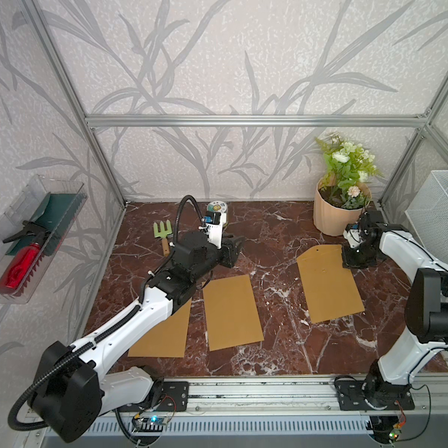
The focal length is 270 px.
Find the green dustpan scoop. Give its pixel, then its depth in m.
(58, 205), 0.770 m
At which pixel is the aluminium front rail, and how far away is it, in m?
(437, 398), 0.754 m
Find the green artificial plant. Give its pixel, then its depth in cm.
(350, 167), 92.8 cm
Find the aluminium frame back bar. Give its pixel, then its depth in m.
(420, 120), 0.953 m
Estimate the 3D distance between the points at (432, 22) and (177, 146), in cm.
87.2
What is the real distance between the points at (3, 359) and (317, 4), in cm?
119.9
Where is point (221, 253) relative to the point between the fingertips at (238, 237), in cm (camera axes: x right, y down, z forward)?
-4.2, 3.5, -8.6
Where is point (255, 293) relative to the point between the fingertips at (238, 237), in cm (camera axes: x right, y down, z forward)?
5.6, 19.9, 16.9
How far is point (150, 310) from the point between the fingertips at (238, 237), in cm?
33.1
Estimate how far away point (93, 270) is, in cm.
105.5
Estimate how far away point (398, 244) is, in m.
0.620
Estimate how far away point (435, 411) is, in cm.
72.6
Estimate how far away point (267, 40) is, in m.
0.797
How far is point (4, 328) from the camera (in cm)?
66.5
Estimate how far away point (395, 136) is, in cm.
103.7
